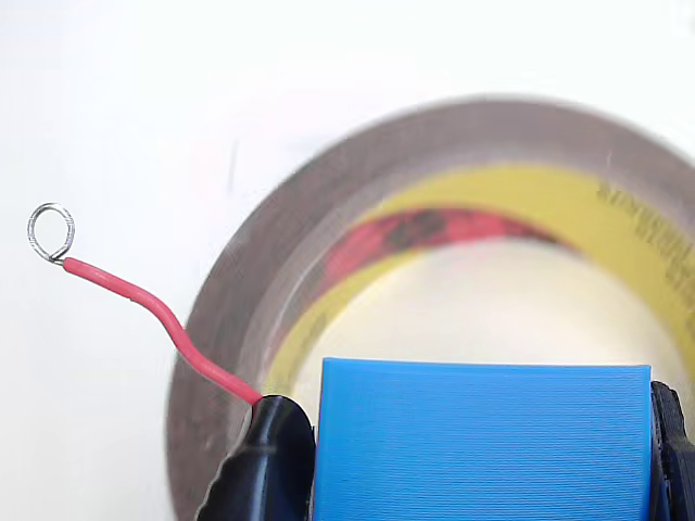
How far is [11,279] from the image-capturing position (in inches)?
10.30

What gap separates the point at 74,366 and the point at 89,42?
0.507ft

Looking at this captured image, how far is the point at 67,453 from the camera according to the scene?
23.6 cm

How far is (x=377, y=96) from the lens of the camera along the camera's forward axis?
11.41 inches

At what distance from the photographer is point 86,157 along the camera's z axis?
28.4cm

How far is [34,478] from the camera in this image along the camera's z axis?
0.232m

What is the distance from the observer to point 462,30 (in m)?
0.302

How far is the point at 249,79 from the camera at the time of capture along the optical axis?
296 millimetres

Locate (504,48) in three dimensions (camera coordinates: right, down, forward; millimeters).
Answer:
(57, -90, 297)

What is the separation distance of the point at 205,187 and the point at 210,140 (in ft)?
0.070

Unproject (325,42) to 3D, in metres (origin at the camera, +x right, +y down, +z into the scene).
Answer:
(-0.018, -0.093, 0.302)

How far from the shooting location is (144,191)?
0.905 ft

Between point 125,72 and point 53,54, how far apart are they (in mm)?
44

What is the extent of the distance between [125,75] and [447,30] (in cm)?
14.0

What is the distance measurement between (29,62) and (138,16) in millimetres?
57

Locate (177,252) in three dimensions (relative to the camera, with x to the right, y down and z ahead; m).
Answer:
(-0.069, -0.004, 0.265)

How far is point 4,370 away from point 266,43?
0.173m

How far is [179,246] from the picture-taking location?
26.6cm
